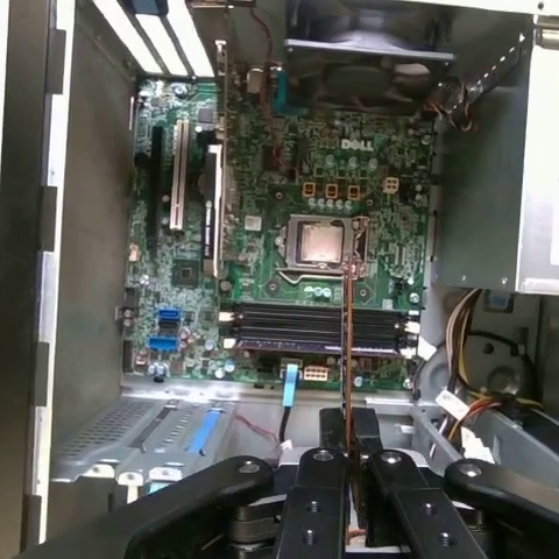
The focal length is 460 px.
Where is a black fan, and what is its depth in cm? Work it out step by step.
Position in the image: (361, 55)
Edges: (288, 57), (452, 57)
Apparent size = 452 − 288 = 164 px
True size ≈ 8.6 cm
Depth = focal length × true size ÷ apparent size = 460 × 8.6 ÷ 164 = 24.1 cm
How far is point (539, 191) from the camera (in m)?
0.242
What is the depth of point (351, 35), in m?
0.237
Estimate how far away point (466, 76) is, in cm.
31.0
